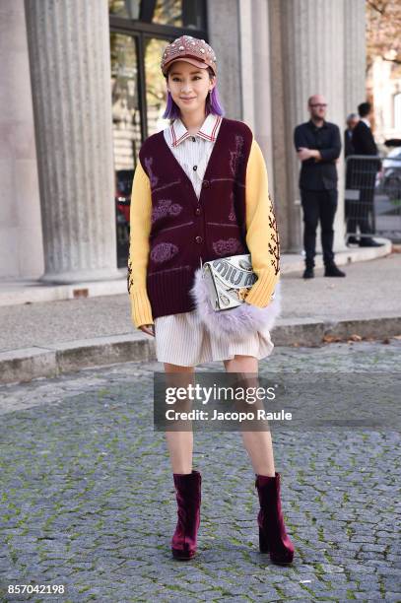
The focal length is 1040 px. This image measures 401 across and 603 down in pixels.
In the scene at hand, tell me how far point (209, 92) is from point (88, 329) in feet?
15.6

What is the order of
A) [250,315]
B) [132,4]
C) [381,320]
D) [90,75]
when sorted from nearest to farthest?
1. [250,315]
2. [381,320]
3. [90,75]
4. [132,4]

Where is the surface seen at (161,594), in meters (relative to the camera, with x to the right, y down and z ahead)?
(-0.12, 0.91, 3.22)

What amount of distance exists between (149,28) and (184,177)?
9.56m

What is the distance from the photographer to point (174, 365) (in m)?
3.52

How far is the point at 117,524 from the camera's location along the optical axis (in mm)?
3916

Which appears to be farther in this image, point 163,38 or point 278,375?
point 163,38

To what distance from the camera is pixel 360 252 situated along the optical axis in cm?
1398

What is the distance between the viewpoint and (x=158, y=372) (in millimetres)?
7129

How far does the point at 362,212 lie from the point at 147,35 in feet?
13.3

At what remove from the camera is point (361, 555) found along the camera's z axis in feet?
11.5

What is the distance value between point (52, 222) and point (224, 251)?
745 centimetres

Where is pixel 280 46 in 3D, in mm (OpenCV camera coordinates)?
(1043, -3328, 13547)

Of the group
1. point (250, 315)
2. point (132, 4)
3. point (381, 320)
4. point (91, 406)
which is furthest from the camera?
point (132, 4)

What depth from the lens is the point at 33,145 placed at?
454 inches

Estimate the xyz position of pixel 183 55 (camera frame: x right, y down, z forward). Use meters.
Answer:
(-0.06, -0.81, 3.42)

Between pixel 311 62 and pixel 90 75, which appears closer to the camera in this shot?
pixel 90 75

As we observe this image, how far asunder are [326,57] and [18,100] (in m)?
4.04

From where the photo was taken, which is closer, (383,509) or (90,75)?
(383,509)

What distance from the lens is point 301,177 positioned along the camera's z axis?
11016mm

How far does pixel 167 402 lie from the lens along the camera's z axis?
3.58 meters

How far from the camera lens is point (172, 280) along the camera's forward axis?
11.4 ft

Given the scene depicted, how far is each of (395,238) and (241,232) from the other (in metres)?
13.5
